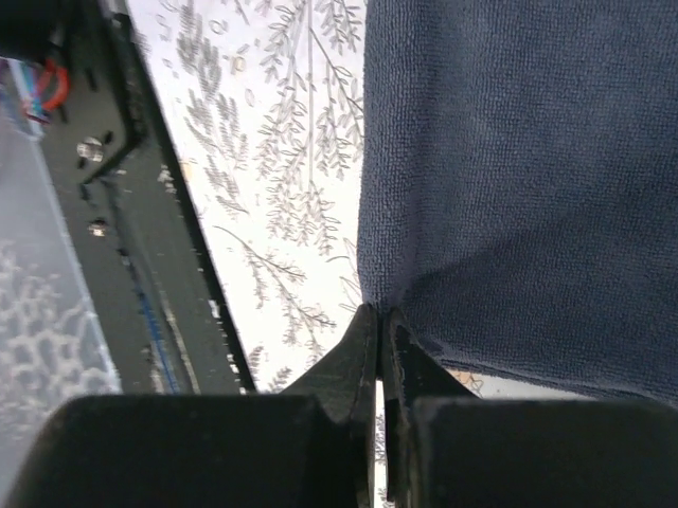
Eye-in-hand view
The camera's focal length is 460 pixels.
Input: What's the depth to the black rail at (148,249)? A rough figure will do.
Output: 0.28 m
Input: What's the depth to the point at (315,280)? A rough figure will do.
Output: 0.21 m
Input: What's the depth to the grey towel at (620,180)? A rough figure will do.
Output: 0.12 m
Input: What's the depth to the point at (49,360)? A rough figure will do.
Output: 0.39 m
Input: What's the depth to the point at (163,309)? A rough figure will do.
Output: 0.28 m
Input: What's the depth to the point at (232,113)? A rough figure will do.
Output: 0.23 m
